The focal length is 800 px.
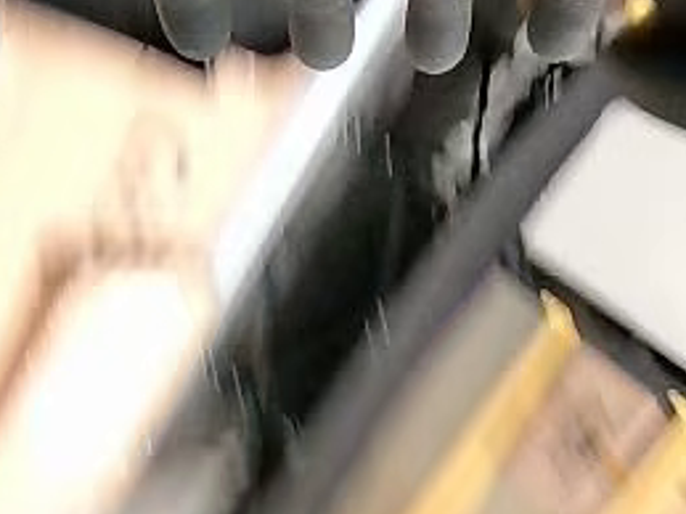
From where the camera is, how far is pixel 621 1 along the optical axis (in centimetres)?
13.1

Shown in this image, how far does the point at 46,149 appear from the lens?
0.370 meters

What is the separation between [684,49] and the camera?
2.44 inches

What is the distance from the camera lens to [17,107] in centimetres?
33.9
